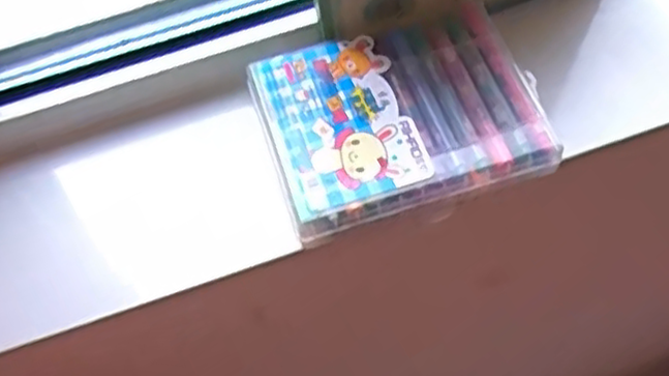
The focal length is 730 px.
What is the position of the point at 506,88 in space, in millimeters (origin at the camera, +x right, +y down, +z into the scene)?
(107, -62, 455)

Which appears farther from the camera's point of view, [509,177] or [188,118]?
[188,118]

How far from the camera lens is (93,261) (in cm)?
56.4

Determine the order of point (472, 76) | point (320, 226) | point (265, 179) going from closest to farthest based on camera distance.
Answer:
point (320, 226) < point (472, 76) < point (265, 179)

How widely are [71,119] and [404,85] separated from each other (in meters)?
0.212

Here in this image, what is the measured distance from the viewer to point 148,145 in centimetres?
50.3

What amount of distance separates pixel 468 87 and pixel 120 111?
0.223 m

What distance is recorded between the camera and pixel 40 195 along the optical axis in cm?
50.3

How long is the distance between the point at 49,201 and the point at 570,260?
0.523 m

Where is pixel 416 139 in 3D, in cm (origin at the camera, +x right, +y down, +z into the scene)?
(4.9, -2.9, 43.4)

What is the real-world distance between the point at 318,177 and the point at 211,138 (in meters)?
0.124

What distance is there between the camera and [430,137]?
43.7 cm

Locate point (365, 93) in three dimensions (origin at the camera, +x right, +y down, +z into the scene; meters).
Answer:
(0.019, -0.058, 0.451)

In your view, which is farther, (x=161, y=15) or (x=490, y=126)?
(x=161, y=15)

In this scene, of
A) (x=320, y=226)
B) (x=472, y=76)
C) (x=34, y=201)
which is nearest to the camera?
(x=320, y=226)

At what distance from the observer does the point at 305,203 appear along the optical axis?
0.412m

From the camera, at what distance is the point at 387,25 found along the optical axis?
0.487 metres

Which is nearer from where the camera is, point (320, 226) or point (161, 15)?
point (320, 226)

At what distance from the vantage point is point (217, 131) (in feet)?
1.679

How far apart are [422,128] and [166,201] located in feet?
0.697

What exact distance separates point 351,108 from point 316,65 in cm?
4.0

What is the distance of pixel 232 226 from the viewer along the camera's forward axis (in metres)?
0.579

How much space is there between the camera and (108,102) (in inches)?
18.23
